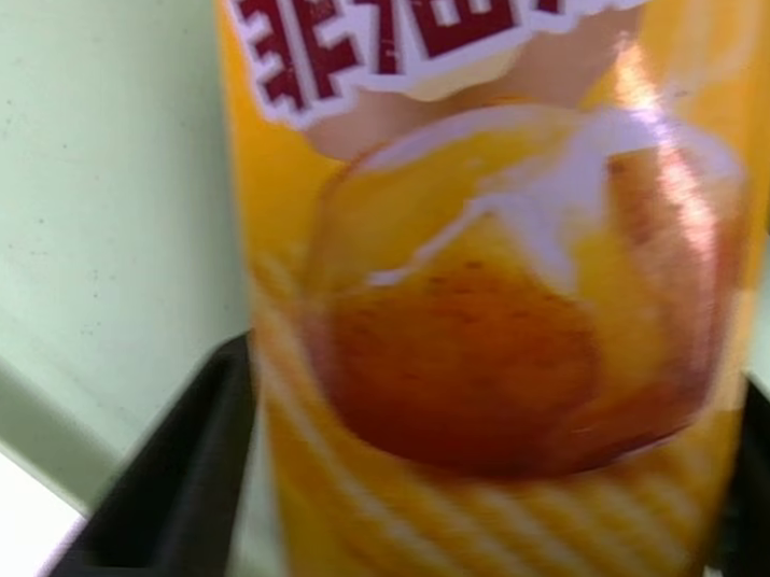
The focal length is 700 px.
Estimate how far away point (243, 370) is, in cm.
10.6
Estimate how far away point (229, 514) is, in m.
0.097
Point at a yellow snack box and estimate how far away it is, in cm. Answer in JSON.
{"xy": [506, 145], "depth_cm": 6.2}
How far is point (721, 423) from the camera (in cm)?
7.6
